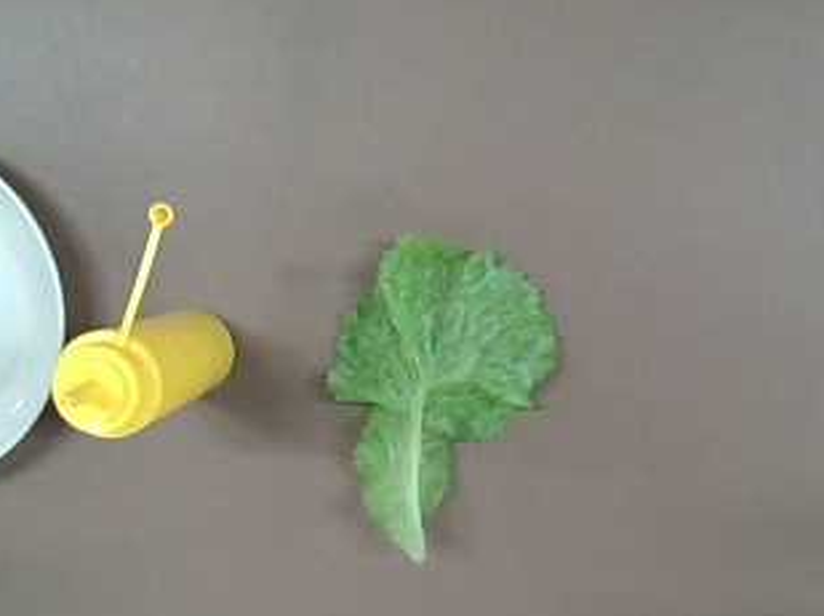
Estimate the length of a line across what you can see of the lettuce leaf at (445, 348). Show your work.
Physical size ≈ 14.1 cm
Edges: (358, 472), (505, 263)
Size in the image = √((505 − 358)² + (472 − 263)²) = 256 px
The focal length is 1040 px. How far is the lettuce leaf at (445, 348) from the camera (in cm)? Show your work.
Distance from the camera = focal length × physical size / size in the image = 1040 × 14.1 / 256 = 57.3 cm
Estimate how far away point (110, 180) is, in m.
0.571
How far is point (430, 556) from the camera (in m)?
0.603
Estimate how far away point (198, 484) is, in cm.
59.9
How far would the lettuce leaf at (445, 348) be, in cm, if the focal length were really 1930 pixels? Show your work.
Distance from the camera = focal length × physical size / size in the image = 1930 × 14.1 / 256 = 106.3 cm
